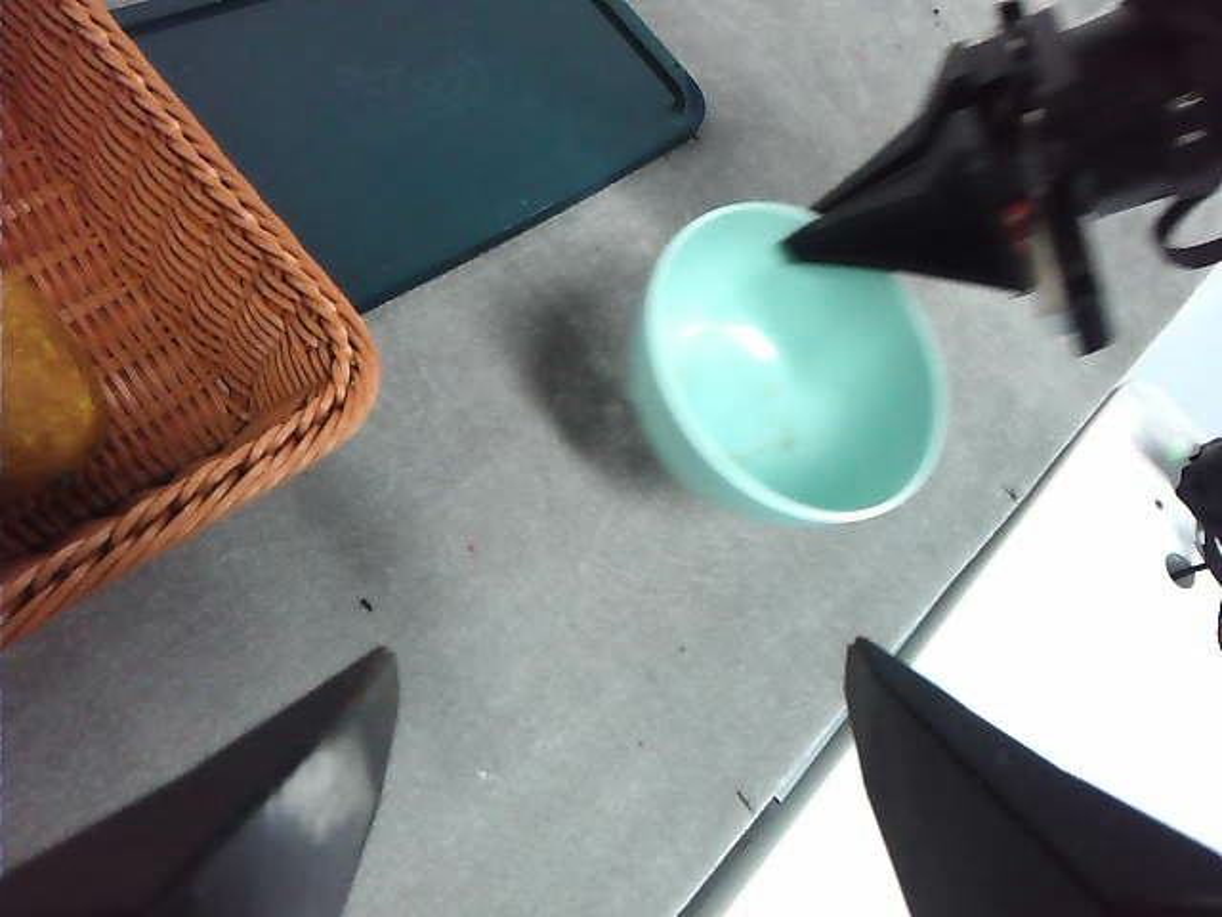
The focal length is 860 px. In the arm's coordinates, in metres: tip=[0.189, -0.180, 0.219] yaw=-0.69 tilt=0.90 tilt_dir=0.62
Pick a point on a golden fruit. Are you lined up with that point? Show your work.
Golden fruit: pixel (39, 394)
Spot straight below the gripper: (447, 824)
Gap right in the picture ≈ -0.132 m
Gap up in the picture ≈ 0.101 m
Picture right, in the arm's axes = (cos(yaw), sin(yaw)) = (cos(-0.69), sin(-0.69)) = (0.771, -0.637)
Picture up, in the arm's axes = (-sin(yaw), cos(yaw)) = (0.637, 0.771)
Move = gap right · picture right + gap up · picture up = -0.132 · (0.771, -0.637) + 0.101 · (0.637, 0.771) = (-0.037, 0.162) m
Goal = tip + move = (0.189, -0.180) + (-0.037, 0.162) = (0.152, -0.018) m
Length of the move = √((-0.037)² + 0.162²) = 0.166 m
Lined up (within 0.02 m)? 0.166 ≥ 0.02, so no
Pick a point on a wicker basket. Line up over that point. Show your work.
Wicker basket: pixel (172, 289)
Spot straight below the gripper: (447, 824)
Gap right in the picture ≈ -0.116 m
Gap up in the picture ≈ 0.167 m
Picture right, in the arm's axes = (cos(yaw), sin(yaw)) = (cos(-0.69), sin(-0.69)) = (0.771, -0.637)
Picture up, in the arm's axes = (-sin(yaw), cos(yaw)) = (0.637, 0.771)
Move = gap right · picture right + gap up · picture up = -0.116 · (0.771, -0.637) + 0.167 · (0.637, 0.771) = (0.017, 0.203) m
Goal = tip + move = (0.189, -0.180) + (0.017, 0.203) = (0.206, 0.023) m
Length of the move = √(0.017² + 0.203²) = 0.204 m
Lined up to begin with (within 0.02 m)? 0.204 ≥ 0.02, so no
